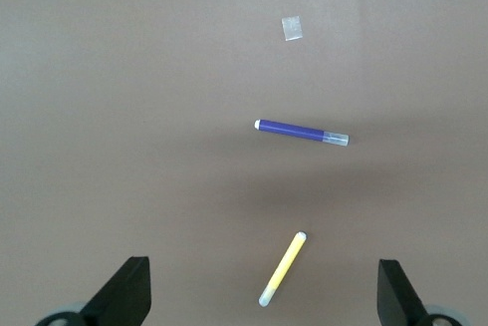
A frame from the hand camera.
<question>How far ahead of the fingertips is the purple pen, measured along the gripper's pointing direction?</question>
<answer>15.2 inches</answer>
<question>To point my fingers straight at the purple pen, up or down in my image?</question>
<answer>up</answer>
